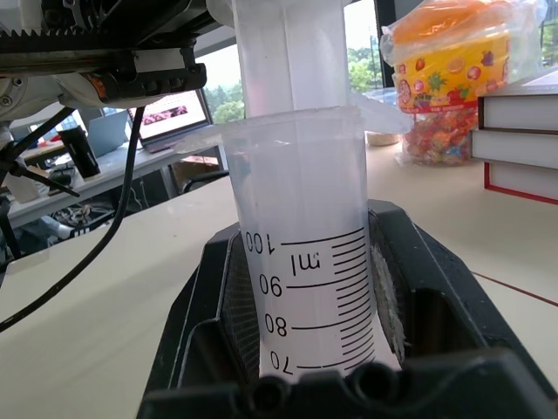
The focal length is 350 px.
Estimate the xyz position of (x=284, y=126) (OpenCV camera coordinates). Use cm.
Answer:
(0.2, -1.8, 7.3)

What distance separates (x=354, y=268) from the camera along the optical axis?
78mm

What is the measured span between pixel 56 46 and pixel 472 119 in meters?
0.41

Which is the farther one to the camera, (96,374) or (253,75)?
(96,374)

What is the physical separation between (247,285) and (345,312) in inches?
0.93

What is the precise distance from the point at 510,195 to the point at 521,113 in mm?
83

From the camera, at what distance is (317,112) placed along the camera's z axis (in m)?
0.07

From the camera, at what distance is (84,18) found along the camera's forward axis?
11.2cm

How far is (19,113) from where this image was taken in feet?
0.60

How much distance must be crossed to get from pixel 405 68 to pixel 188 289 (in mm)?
431

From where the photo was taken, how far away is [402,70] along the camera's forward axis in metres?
0.42

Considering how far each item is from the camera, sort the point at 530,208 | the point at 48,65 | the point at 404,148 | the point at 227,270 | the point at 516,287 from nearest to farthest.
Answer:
1. the point at 227,270
2. the point at 48,65
3. the point at 516,287
4. the point at 530,208
5. the point at 404,148

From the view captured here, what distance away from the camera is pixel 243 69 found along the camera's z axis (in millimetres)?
78

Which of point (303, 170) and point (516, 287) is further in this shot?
point (516, 287)

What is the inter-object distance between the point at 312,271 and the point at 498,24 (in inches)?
16.71

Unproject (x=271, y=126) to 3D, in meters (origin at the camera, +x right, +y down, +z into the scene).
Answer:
(-0.001, -0.018, 0.073)

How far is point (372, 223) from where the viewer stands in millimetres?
80

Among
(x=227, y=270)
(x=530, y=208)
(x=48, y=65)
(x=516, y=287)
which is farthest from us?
(x=530, y=208)

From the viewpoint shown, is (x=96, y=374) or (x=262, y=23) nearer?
(x=262, y=23)

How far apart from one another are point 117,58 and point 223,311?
10.3cm

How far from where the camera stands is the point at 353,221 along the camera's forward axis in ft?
0.25

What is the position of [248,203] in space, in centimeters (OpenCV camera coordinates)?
(-0.6, -0.1, 7.9)

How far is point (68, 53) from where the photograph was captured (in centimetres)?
10.3
